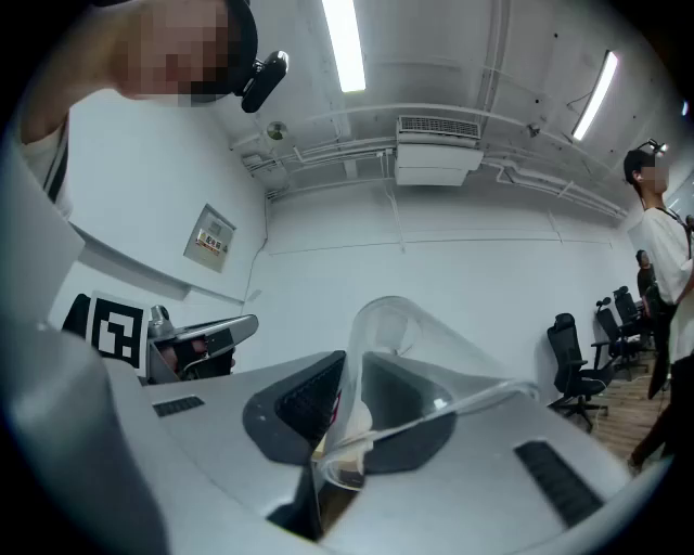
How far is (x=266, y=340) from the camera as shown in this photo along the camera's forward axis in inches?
62.82

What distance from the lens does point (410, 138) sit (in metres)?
1.331

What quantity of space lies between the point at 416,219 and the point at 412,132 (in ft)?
3.179

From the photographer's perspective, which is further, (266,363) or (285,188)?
(285,188)

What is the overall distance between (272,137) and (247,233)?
3.739ft

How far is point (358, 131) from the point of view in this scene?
1.707 metres

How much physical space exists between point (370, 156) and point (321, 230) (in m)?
1.112

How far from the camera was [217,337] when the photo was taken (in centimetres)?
14.3

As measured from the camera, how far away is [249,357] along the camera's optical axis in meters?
1.556

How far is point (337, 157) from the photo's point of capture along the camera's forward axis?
176.9 centimetres

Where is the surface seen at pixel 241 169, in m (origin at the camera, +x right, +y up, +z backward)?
(-1.378, 1.316, -1.636)

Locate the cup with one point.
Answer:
(418, 358)

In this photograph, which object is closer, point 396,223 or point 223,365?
point 223,365

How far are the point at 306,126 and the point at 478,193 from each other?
2497mm

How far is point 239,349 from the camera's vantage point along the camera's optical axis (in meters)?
1.607

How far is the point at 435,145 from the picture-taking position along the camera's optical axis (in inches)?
52.52

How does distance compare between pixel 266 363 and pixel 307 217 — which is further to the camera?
pixel 307 217

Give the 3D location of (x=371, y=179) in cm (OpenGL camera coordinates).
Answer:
(28.0, 126.2, -200.2)
